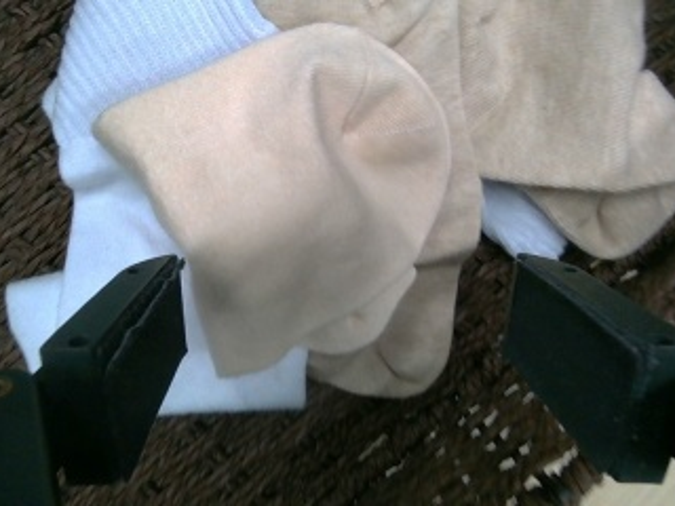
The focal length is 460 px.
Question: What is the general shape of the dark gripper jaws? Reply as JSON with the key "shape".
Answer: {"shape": "blocky"}

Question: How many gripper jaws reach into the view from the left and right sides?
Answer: Two gripper jaws reach into the view.

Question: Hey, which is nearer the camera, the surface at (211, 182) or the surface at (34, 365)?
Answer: surface at (211, 182)

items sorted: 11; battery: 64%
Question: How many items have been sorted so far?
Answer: So far, 11 items have been sorted.

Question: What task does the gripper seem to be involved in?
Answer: It seems to be picking up socks from a woven surface.

